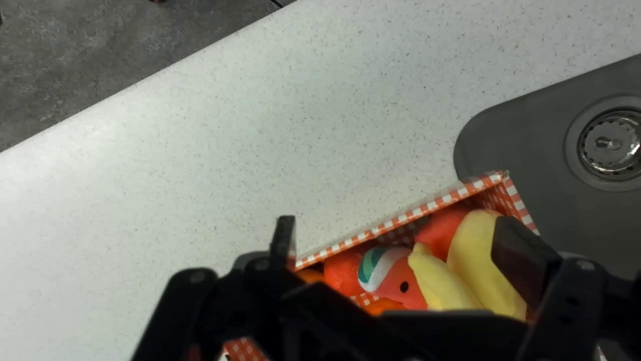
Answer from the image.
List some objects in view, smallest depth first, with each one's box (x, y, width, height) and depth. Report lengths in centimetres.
1. yellow plush banana: [408, 243, 73, 67]; 22.6 cm
2. yellow plush banana: [447, 210, 79, 110]; 23.7 cm
3. red checkered box: [225, 171, 313, 190]; 24.4 cm
4. orange plush toy: [415, 205, 55, 56]; 28.0 cm
5. metal sink strainer: [564, 95, 77, 97]; 29.8 cm
6. gray sink: [454, 55, 187, 223]; 30.4 cm

